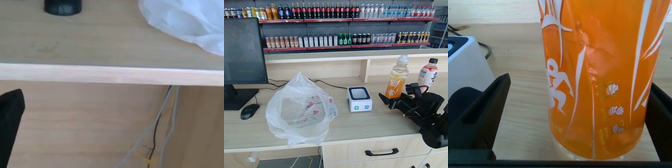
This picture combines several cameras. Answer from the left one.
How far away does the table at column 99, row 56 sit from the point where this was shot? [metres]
0.291 metres
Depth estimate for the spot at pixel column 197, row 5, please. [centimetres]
32.1 centimetres
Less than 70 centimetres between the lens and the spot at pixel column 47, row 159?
No
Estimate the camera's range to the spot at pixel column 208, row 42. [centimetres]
31.4 centimetres
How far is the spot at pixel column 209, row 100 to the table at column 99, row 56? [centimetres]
42.7 centimetres
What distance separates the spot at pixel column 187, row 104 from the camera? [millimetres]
762 millimetres
